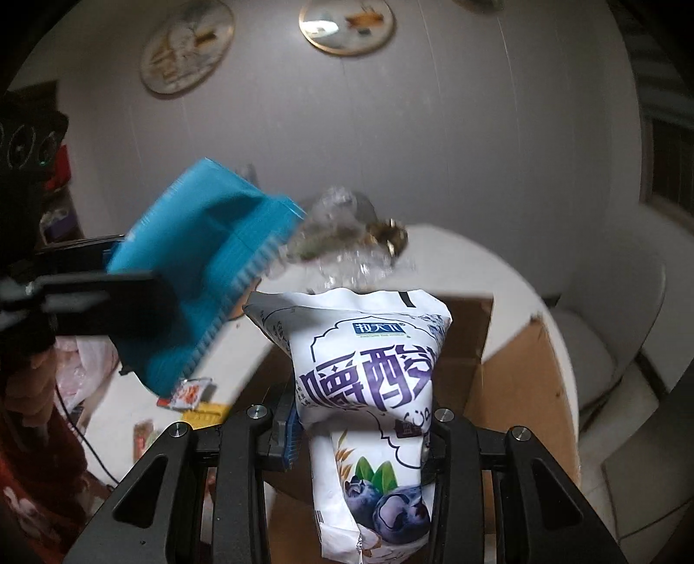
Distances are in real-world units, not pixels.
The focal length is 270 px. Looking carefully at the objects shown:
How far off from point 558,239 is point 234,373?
171.1 centimetres

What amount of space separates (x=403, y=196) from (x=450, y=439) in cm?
122.7

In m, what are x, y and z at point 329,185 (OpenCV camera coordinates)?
(-0.073, -0.504, 1.148)

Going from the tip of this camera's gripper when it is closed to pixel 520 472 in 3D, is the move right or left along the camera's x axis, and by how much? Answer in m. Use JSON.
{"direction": "right", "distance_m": 0.046}

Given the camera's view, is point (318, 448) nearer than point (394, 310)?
Yes

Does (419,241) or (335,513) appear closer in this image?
(335,513)

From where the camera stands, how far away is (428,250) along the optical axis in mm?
660

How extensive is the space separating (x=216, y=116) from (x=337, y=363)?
137.5cm

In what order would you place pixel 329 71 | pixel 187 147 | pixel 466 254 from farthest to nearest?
pixel 187 147 → pixel 329 71 → pixel 466 254

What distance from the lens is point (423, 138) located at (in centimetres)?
100.0

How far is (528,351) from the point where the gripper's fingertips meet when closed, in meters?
0.131

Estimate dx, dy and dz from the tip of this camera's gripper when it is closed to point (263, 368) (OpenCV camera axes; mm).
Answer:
(-55, 12, 37)

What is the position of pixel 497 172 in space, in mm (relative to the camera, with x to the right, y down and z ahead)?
(734, -599, 1041)

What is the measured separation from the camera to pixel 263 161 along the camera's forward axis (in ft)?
3.573

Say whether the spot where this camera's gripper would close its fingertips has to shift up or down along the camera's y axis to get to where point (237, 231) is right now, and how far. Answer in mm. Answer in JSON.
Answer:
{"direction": "up", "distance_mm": 56}

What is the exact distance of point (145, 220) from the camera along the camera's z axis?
67 millimetres

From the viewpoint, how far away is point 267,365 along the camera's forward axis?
17.0 centimetres

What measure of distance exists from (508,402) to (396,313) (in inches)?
4.80

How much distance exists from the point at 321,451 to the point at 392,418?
26 millimetres

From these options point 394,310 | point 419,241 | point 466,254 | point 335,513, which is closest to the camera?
point 335,513

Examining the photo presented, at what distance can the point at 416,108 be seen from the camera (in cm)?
92.5

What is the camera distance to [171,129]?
3.138 feet

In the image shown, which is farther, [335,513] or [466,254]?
[466,254]

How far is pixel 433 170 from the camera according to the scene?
107.9cm

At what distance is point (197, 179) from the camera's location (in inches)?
2.74

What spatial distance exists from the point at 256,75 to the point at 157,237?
1292 mm

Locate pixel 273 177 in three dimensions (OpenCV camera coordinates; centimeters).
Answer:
(-34.1, -55.2, 113.2)
